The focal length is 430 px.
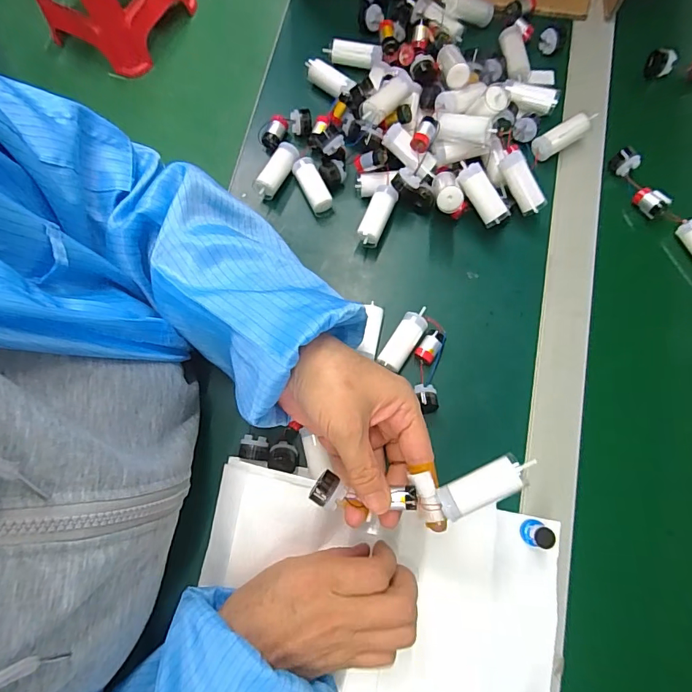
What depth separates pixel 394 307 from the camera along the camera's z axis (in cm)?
37.1

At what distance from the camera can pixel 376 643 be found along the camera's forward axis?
27.0 cm

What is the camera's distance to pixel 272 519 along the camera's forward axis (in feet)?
1.028

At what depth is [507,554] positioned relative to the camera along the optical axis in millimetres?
321

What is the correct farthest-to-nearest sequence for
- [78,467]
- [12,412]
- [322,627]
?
[322,627], [78,467], [12,412]

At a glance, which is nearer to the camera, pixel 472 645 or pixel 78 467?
pixel 78 467

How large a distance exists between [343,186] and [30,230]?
0.257 m

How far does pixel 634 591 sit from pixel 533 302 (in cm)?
82.0

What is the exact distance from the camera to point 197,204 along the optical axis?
297 mm

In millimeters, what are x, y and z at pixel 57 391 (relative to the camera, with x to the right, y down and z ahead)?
(-147, 23, 220)

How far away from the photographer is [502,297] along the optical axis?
0.372 metres

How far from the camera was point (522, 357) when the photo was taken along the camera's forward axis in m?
0.363

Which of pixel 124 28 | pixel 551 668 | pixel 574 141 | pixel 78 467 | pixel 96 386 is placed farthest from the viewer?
pixel 124 28

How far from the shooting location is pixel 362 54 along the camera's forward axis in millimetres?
417

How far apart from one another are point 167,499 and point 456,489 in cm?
16.9

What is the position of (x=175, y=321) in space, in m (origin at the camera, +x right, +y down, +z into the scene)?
(-0.115, -0.017, 0.291)

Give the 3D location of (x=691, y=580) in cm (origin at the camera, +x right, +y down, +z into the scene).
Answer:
(64.6, 43.8, 80.8)

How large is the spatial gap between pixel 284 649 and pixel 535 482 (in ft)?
0.706

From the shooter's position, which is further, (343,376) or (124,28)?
(124,28)

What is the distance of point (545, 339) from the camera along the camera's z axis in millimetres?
366

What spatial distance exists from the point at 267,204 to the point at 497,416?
0.909ft

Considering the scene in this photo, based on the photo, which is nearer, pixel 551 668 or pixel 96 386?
pixel 96 386
